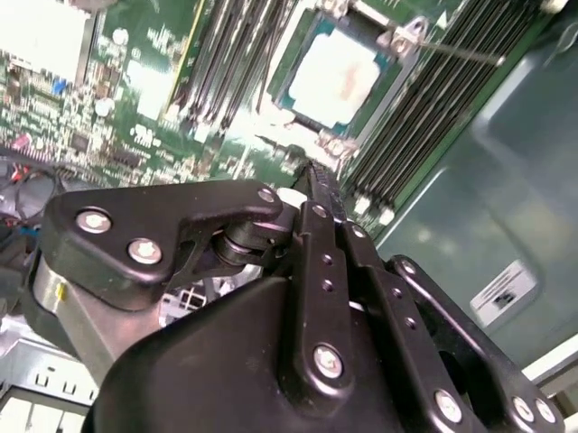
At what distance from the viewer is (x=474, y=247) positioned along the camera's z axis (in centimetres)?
18.6

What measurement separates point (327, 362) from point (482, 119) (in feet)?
0.706

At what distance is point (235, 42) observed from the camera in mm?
205

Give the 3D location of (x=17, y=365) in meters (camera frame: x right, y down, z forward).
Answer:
(-0.186, 0.105, 0.243)

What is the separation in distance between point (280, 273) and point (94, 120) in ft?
0.645

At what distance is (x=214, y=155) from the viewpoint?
0.247m

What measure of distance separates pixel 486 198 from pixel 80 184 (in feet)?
0.918

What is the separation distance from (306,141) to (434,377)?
0.595 feet

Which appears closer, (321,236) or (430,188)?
(321,236)

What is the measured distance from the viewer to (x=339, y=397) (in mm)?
61

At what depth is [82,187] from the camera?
0.275 m

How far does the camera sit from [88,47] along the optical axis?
209mm

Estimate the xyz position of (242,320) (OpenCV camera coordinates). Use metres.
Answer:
(-0.009, 0.022, 0.074)

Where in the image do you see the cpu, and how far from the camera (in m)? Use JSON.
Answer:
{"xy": [334, 73], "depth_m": 0.208}

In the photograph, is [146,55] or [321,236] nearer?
[321,236]

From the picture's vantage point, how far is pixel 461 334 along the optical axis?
10.2cm

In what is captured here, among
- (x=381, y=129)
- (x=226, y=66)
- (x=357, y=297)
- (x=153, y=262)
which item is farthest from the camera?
(x=381, y=129)

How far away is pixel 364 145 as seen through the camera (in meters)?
0.240
